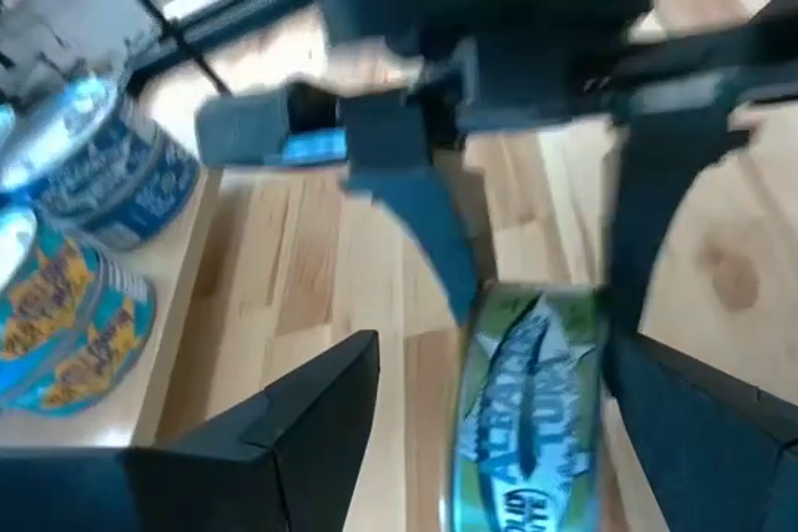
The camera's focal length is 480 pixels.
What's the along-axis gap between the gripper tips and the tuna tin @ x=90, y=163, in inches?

6.3 in.

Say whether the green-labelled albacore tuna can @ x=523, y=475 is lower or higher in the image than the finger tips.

Lower.

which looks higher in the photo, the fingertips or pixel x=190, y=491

The fingertips.

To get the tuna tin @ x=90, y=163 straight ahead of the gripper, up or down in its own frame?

Up.

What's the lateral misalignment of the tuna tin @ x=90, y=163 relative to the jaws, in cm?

20.6 cm to the left.

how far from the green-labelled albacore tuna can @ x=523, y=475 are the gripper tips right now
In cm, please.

2.6 cm.

